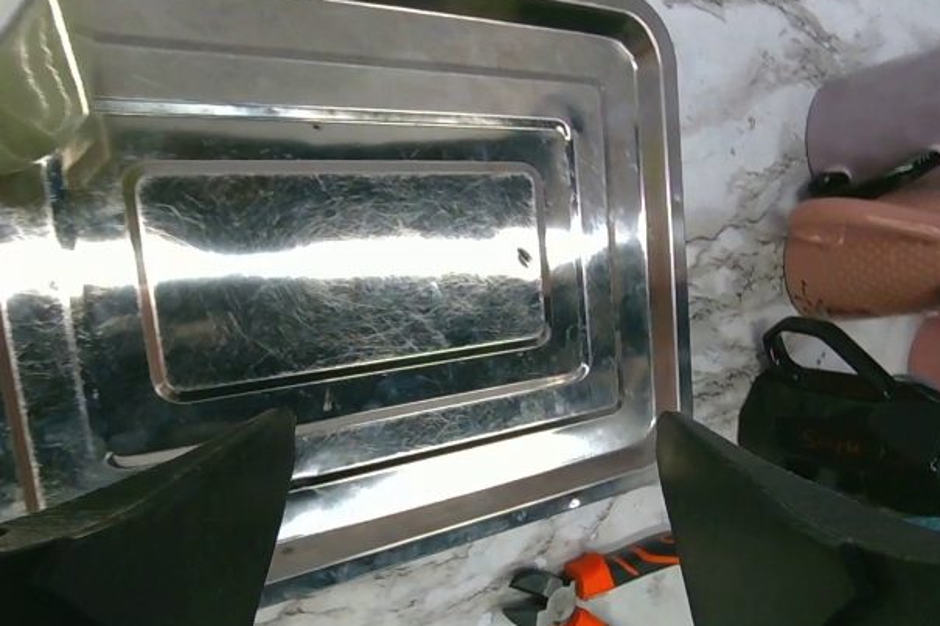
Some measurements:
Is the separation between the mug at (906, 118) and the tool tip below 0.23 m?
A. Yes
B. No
B
